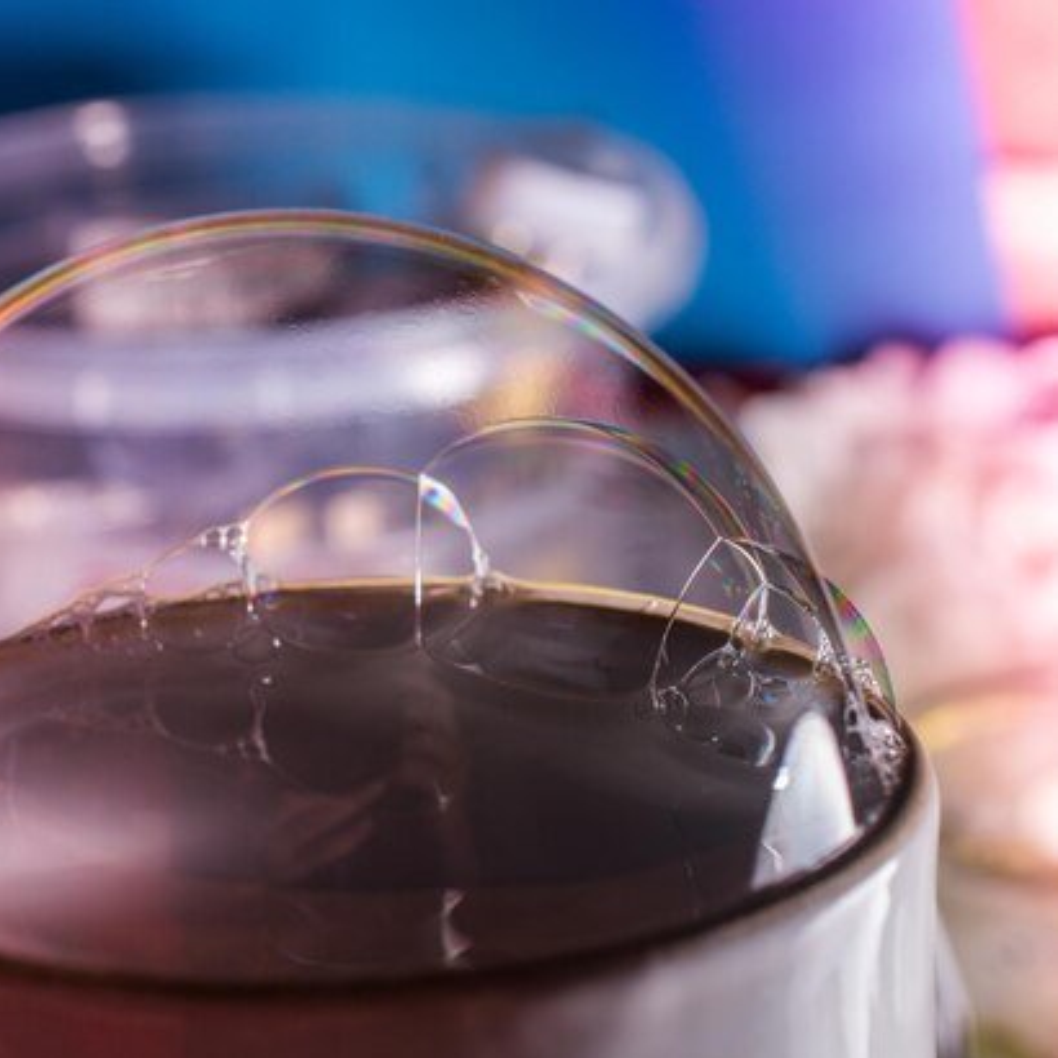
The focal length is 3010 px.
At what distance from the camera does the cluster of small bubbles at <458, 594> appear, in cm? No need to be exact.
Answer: About 21 cm
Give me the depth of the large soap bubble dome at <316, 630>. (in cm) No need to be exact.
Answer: About 21 cm
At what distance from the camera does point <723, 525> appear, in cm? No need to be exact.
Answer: About 22 cm
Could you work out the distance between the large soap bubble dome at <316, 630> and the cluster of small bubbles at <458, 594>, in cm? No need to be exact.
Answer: About 1 cm
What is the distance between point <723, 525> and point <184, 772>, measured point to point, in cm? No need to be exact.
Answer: About 5 cm
